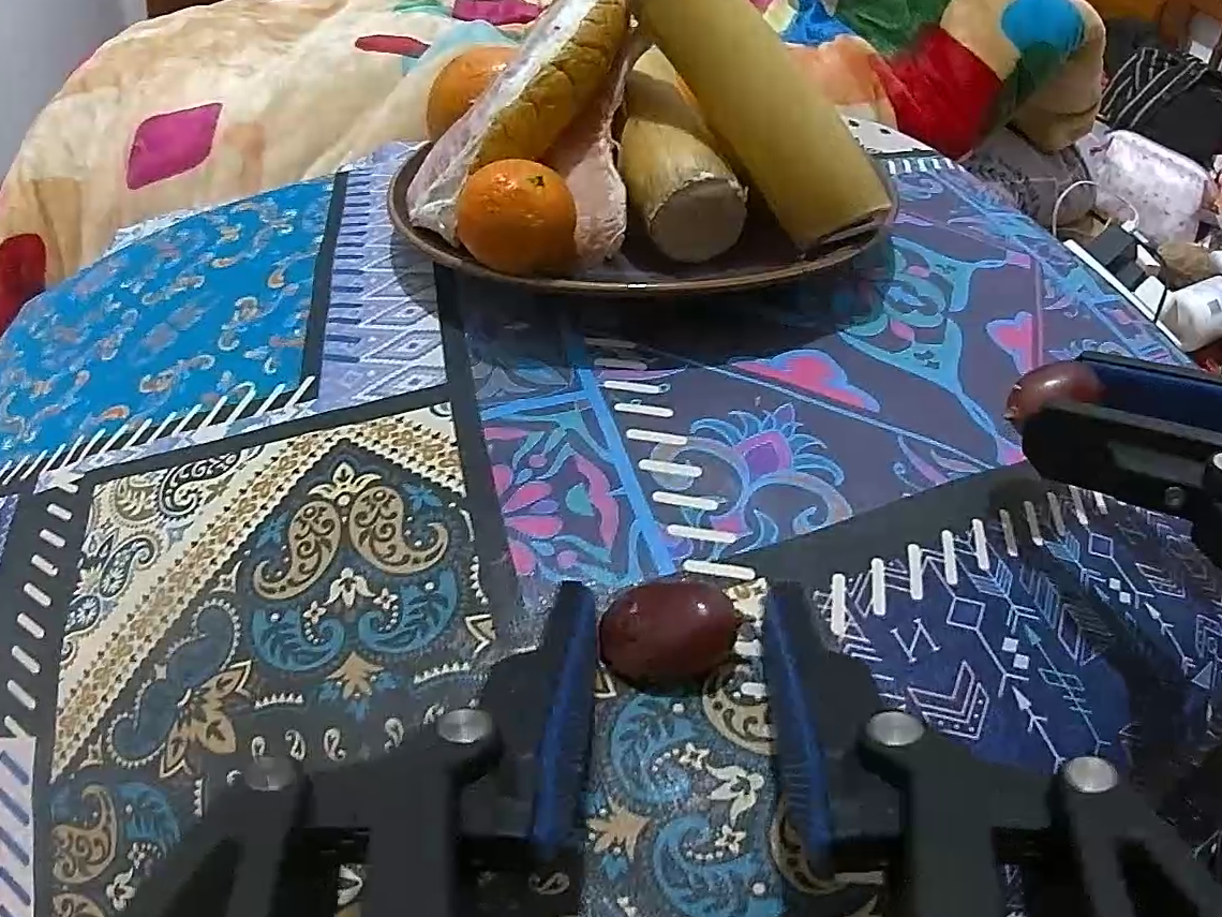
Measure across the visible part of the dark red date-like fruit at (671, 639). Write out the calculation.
Real size ~ 2.1 cm
Edges: (671, 578), (671, 690)
Apparent size = 690 - 578 = 112 px
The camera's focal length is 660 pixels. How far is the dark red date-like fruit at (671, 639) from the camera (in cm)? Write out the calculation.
Depth = focal length * real size / apparent size = 660 * 2.1 / 112 = 12.4 cm
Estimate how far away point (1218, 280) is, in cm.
58.3
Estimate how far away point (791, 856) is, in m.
0.094
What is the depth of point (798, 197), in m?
0.191
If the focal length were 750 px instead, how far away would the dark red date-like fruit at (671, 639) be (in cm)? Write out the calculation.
Depth = focal length * real size / apparent size = 750 * 2.1 / 112 = 14.1 cm
